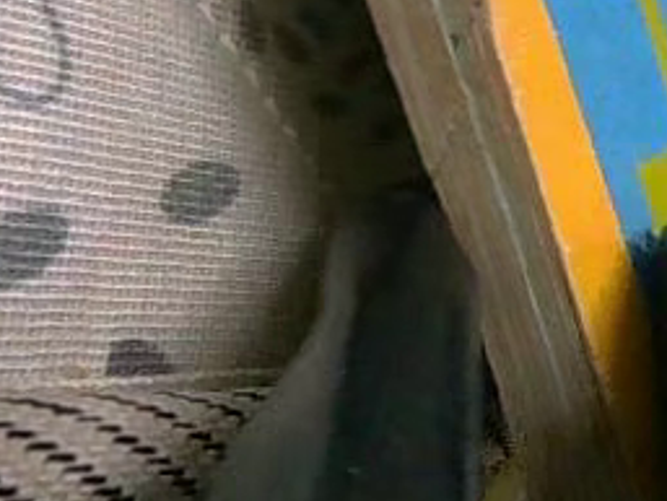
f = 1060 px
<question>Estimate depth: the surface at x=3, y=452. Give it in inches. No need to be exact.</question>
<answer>about 3 in</answer>
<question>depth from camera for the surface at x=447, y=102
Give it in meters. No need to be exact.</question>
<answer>about 0.09 m</answer>
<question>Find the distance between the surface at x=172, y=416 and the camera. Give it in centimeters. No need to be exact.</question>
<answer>about 9 cm</answer>
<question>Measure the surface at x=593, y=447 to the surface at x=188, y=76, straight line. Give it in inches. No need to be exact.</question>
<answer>about 2 in</answer>
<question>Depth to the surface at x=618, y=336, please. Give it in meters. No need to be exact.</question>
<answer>about 0.09 m</answer>
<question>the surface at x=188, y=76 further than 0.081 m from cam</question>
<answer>yes</answer>
